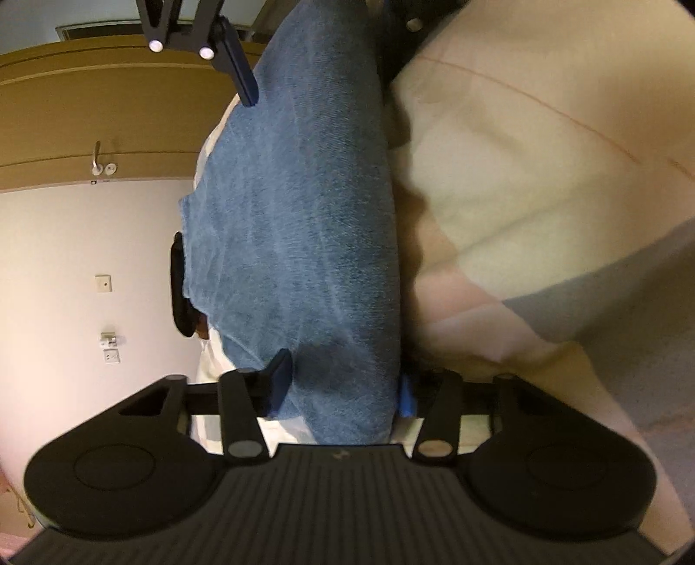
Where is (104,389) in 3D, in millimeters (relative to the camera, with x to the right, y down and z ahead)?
(-1325, 625, 1393)

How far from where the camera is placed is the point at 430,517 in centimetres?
4.3

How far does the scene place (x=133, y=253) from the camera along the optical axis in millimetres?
1422

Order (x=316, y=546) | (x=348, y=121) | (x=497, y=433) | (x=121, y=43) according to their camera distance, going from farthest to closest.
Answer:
(x=121, y=43) → (x=348, y=121) → (x=497, y=433) → (x=316, y=546)

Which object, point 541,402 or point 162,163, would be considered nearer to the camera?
point 541,402

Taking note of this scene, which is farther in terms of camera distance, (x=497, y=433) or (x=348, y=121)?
(x=348, y=121)

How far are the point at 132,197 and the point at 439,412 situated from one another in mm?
1745

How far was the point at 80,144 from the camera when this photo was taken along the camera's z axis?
3.283 ft

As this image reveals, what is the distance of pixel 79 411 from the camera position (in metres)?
1.30

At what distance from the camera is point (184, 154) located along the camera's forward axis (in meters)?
1.30

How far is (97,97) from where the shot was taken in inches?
40.25

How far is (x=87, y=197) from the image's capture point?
121.8 cm

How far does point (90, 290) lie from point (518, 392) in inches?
72.29

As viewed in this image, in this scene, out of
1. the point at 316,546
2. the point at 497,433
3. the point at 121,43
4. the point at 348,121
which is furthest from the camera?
the point at 121,43

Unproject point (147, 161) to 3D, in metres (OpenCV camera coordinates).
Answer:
(-0.871, -0.529, 1.211)

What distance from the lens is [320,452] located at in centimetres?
6.0

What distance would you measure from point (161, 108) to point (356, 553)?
1706mm

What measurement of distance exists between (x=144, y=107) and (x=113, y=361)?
132.5 cm

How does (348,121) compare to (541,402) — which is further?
(348,121)

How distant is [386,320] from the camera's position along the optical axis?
0.376ft

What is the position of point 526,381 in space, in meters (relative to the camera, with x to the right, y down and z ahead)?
(0.056, 0.031, 0.084)

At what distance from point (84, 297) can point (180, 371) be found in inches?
26.76

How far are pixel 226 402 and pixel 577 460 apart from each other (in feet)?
0.29
